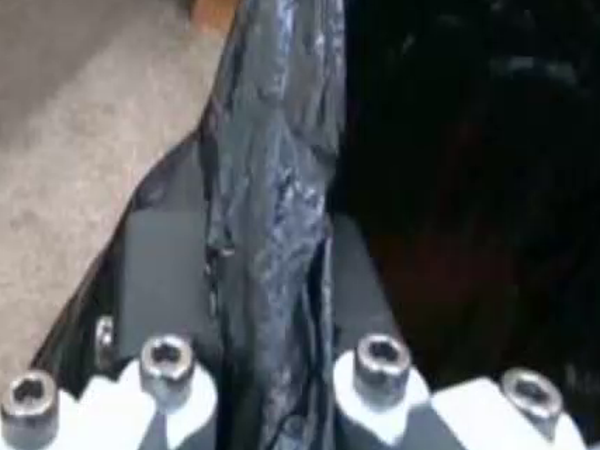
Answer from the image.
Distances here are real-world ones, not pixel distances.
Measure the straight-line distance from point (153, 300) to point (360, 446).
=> 3.4 centimetres
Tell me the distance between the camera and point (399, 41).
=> 19.0 centimetres
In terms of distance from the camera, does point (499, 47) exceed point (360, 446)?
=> Yes
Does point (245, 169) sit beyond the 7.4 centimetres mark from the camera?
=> Yes
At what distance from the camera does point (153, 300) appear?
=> 10.2 centimetres
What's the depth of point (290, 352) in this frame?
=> 9.7 centimetres
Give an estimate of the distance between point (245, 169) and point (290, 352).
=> 2.4 centimetres
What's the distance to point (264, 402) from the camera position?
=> 9.4 centimetres
